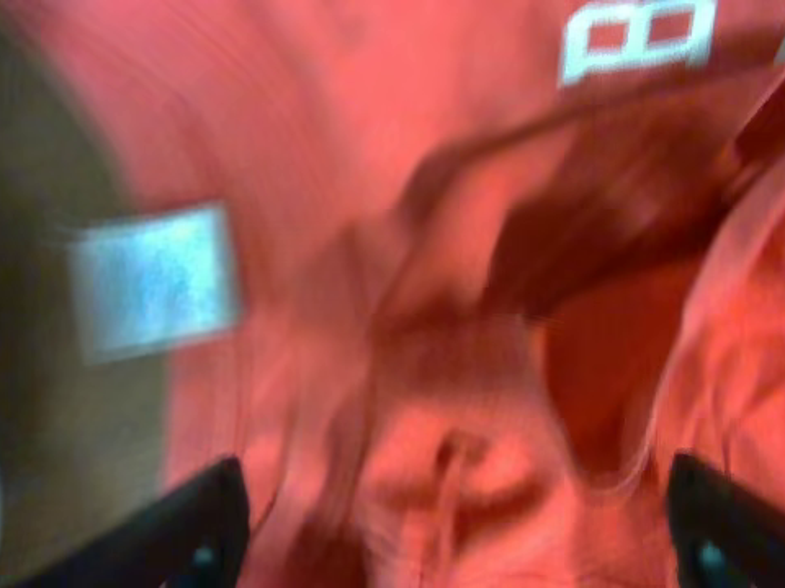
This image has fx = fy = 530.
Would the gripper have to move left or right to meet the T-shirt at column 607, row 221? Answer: right
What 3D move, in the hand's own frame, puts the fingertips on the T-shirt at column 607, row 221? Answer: 0.041 metres right, 0.026 metres up, 0.070 metres forward
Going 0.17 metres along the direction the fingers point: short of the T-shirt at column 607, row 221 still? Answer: no
